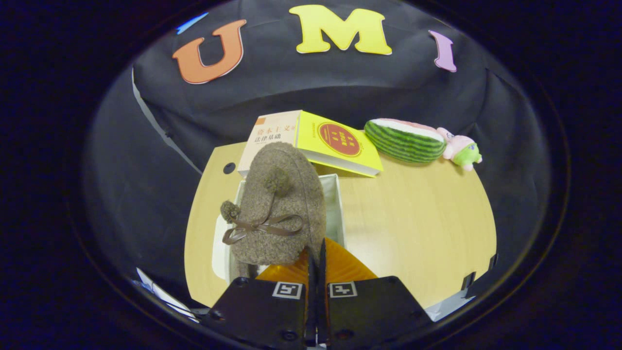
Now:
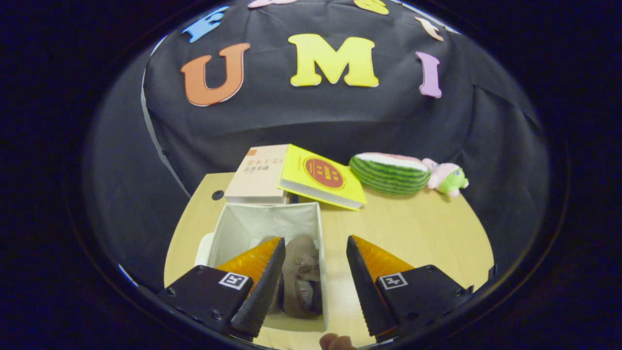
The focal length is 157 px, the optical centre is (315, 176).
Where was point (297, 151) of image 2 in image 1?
[309, 117]
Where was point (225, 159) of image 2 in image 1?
[233, 131]
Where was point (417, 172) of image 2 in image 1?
[434, 142]
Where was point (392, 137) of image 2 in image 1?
[406, 104]
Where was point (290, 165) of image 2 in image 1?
[304, 132]
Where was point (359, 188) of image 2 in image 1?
[375, 154]
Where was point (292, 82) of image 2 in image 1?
[298, 50]
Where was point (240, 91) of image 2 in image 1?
[241, 63]
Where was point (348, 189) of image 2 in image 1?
[365, 155]
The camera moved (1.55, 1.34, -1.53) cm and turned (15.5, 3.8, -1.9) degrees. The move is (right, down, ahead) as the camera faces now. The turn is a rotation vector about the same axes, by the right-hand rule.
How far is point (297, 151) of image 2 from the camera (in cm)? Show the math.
Match in image 1: (309, 117)
Lens distortion: too large to triangulate
Estimated depth ≈ 47.7 cm
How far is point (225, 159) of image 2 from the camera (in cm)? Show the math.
Match in image 1: (233, 131)
Lens distortion: too large to triangulate
Estimated depth ≈ 65.4 cm
